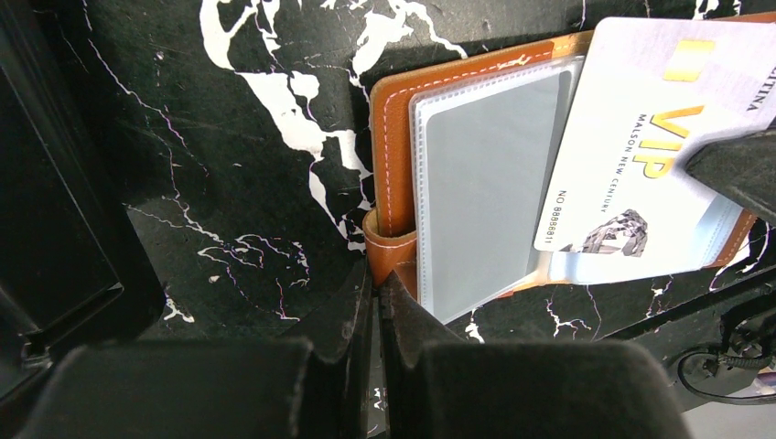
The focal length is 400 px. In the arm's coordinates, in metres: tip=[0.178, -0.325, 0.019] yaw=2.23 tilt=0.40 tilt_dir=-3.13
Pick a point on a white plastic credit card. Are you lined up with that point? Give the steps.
White plastic credit card: pixel (631, 155)
Where the gripper would land: (373, 266)
Offset right in the image ≈ 0.084 m
Offset up in the image ≈ 0.045 m
Image right, in the arm's axes = (cos(yaw), sin(yaw)) = (cos(2.23), sin(2.23)) = (-0.612, 0.790)
Image up, in the arm's axes = (-sin(yaw), cos(yaw)) = (-0.790, -0.612)
Move = offset right · image right + offset up · image up = 0.084 · (-0.612, 0.790) + 0.045 · (-0.790, -0.612) = (-0.087, 0.039) m
New position = tip + move = (0.178, -0.325) + (-0.087, 0.039) = (0.091, -0.286) m
Distance to move = √((-0.087)² + 0.039²) = 0.095 m
Lined up (within 0.02 m)? 0.095 ≥ 0.02, so no
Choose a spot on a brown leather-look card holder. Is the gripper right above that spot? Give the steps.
Brown leather-look card holder: pixel (393, 155)
Where the gripper would land: (373, 266)
Offset right in the image ≈ 0.002 m
Offset up in the image ≈ 0.052 m
Image right, in the arm's axes = (cos(yaw), sin(yaw)) = (cos(2.23), sin(2.23)) = (-0.612, 0.790)
Image up, in the arm's axes = (-sin(yaw), cos(yaw)) = (-0.790, -0.612)
Move = offset right · image right + offset up · image up = 0.002 · (-0.612, 0.790) + 0.052 · (-0.790, -0.612) = (-0.042, -0.030) m
New position = tip + move = (0.178, -0.325) + (-0.042, -0.030) = (0.136, -0.355) m
Distance to move = √((-0.042)² + (-0.030)²) = 0.052 m
Lined up (within 0.02 m)? 0.052 ≥ 0.02, so no
